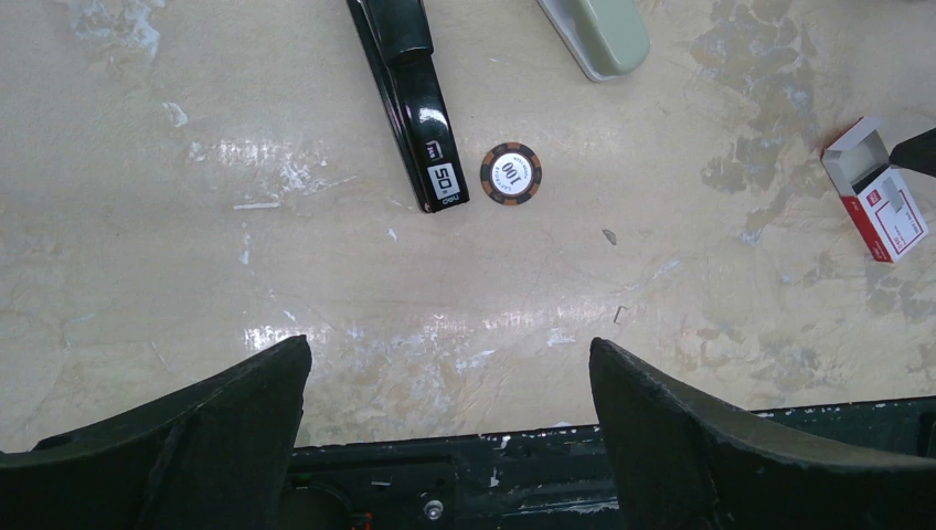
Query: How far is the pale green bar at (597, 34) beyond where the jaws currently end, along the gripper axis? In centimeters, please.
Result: 19.0 centimeters
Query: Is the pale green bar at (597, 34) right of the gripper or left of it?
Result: right
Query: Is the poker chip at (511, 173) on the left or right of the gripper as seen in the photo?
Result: right
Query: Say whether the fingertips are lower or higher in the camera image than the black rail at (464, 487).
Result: higher
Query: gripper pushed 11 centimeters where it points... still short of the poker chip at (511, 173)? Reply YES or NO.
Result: YES
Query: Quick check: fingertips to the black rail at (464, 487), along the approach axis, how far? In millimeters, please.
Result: 29 millimeters
